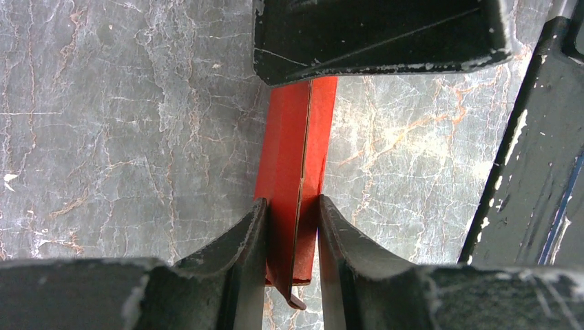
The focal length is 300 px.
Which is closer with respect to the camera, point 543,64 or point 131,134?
point 131,134

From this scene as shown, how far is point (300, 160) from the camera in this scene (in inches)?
4.93

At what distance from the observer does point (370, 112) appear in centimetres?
22.2

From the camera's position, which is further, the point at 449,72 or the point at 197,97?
the point at 197,97

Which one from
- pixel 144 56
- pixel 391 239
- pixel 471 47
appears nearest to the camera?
pixel 471 47

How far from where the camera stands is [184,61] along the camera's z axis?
206 mm

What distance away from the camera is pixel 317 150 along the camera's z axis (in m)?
0.133

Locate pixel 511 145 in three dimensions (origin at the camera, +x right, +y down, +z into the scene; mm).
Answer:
(171, -16, 235)

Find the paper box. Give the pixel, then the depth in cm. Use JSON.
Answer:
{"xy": [294, 158], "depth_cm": 12.6}

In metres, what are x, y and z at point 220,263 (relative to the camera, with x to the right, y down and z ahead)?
(-0.019, 0.024, 0.073)

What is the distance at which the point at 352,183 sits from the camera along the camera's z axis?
0.734ft

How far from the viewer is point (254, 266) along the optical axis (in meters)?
0.089

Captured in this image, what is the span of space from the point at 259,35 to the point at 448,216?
20.8cm

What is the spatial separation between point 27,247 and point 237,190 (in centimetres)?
14.8

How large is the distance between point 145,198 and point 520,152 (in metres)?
0.290

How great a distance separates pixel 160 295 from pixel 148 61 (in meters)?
0.208

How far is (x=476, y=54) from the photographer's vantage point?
0.061 metres

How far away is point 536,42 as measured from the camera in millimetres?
232
